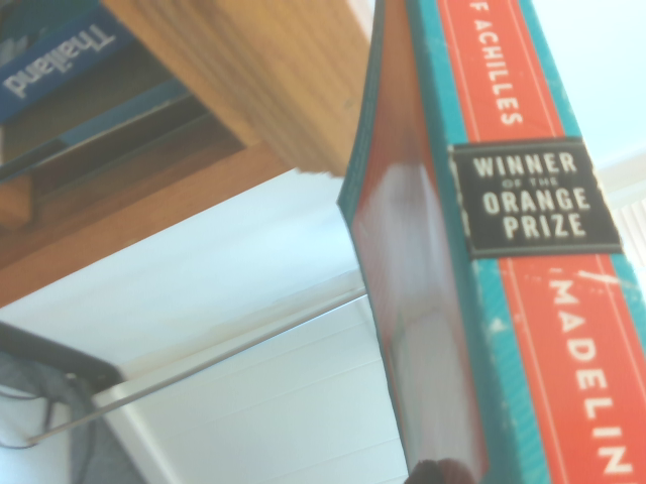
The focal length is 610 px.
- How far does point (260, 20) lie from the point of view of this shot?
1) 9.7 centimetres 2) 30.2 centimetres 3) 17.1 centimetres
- 2
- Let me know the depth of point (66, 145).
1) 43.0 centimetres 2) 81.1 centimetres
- 1
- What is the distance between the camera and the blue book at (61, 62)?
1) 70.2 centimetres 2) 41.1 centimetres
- 2
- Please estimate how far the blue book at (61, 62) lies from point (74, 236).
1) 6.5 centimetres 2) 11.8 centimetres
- 2
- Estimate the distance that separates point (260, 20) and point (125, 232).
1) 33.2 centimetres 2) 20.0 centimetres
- 2
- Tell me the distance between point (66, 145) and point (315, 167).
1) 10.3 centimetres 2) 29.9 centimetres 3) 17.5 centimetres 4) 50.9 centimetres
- 3
